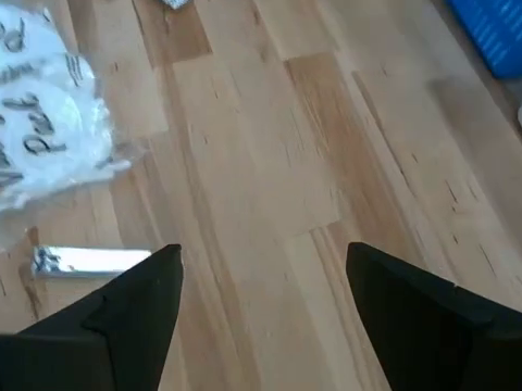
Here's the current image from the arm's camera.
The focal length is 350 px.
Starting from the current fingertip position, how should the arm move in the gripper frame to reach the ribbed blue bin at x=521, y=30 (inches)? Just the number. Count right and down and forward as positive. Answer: [+6.4, -2.9, +5.5]
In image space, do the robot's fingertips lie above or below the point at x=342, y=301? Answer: above
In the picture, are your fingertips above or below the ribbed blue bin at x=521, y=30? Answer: below
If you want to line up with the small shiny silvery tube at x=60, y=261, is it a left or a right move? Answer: left
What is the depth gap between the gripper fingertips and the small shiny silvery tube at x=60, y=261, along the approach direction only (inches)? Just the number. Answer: 2.5
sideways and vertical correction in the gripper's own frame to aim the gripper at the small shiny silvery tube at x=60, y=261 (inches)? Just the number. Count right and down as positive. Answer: [-4.1, +1.6]
